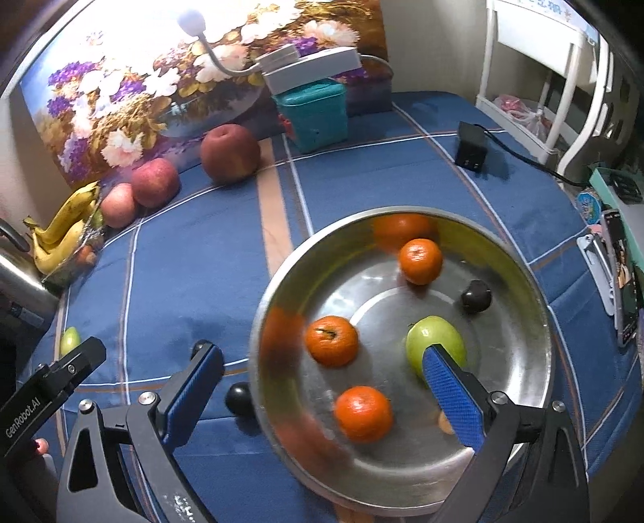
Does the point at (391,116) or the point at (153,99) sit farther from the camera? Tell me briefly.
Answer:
The point at (391,116).
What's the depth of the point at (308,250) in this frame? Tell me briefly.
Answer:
About 0.189 m from the camera.
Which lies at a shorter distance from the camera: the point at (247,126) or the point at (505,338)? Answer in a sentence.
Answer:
The closer one is the point at (505,338).
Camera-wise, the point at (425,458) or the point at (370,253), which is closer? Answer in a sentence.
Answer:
It's the point at (425,458).
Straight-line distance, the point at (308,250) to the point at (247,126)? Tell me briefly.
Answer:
Roughly 0.260 m.
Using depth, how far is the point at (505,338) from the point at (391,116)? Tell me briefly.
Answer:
Around 0.349 m.
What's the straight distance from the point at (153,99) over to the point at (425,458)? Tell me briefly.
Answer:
Around 0.514 m.
